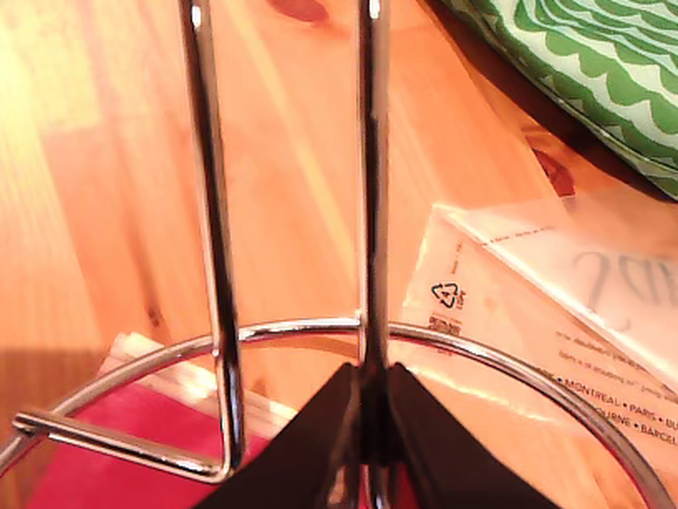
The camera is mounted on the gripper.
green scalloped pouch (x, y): <615, 12>
